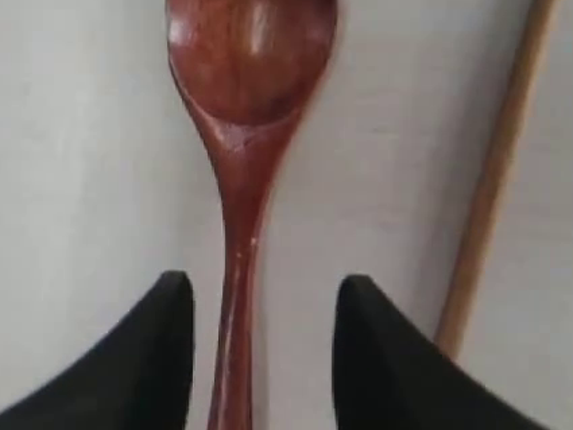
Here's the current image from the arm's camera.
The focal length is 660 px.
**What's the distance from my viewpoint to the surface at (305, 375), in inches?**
7.2

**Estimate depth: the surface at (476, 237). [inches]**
7.0

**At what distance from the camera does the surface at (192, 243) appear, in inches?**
6.8

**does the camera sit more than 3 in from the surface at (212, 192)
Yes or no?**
yes

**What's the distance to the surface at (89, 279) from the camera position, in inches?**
6.9

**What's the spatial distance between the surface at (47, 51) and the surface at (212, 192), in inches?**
2.1

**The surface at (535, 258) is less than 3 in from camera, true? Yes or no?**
no

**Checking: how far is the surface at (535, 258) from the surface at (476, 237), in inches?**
0.6

